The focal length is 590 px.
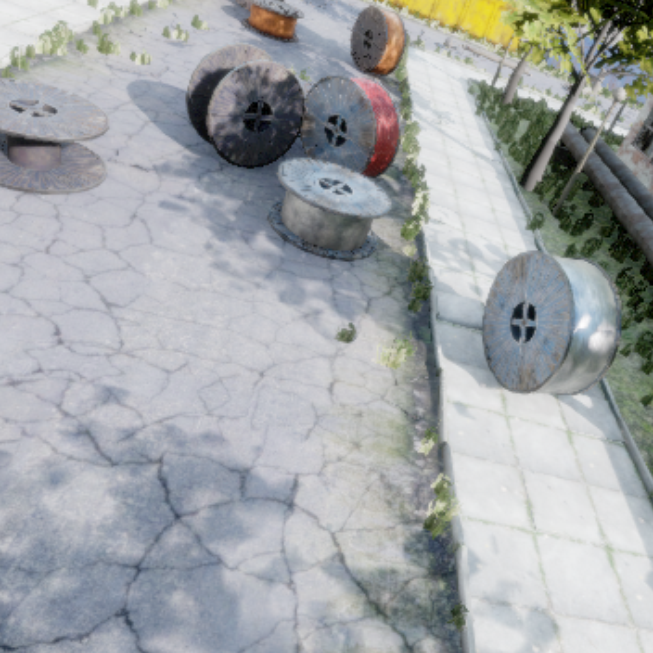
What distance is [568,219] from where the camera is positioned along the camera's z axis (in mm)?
15039

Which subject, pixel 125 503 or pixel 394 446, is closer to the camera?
pixel 125 503

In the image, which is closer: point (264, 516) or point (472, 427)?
point (264, 516)

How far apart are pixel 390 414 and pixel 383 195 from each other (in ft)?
16.4

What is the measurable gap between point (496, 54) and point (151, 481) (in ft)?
124

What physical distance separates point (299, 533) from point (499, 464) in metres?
2.96

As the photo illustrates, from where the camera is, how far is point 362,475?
6.71m

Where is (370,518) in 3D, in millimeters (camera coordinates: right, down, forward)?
(496, 2069, 6250)

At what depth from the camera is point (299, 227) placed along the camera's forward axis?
10.6 m

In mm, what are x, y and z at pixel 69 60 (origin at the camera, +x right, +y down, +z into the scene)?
(-5587, -5880, 14388)

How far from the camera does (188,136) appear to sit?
1295cm

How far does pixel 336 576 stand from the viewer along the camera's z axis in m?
5.62

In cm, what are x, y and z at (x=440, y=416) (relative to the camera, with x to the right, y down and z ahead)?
(156, 121, 775)

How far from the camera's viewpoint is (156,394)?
6942 millimetres

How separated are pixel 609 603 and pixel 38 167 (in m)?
10.2

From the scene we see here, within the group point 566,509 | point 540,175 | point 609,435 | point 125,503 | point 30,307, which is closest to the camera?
point 125,503

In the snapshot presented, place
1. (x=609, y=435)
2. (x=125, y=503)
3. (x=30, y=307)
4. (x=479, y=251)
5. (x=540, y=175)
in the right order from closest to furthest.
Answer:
1. (x=125, y=503)
2. (x=30, y=307)
3. (x=609, y=435)
4. (x=479, y=251)
5. (x=540, y=175)

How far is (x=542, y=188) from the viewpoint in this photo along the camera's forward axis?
16.8 metres

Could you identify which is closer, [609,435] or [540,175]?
[609,435]

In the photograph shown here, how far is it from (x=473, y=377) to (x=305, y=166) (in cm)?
508

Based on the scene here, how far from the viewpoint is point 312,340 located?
27.9ft

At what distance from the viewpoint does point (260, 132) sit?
12.2 metres

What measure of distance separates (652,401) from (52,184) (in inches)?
409
